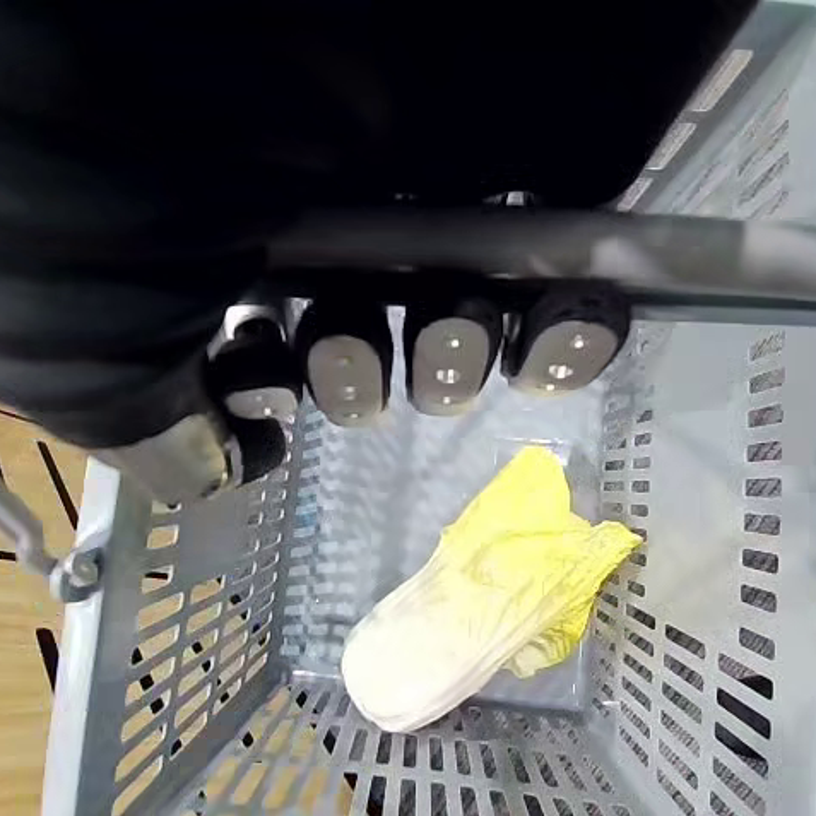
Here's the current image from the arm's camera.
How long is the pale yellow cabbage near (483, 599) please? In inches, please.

About 6.5 inches.

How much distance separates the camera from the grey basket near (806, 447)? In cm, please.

Approximately 16.5 centimetres.

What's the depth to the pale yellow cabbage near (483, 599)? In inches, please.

Looks like 12.1 inches.

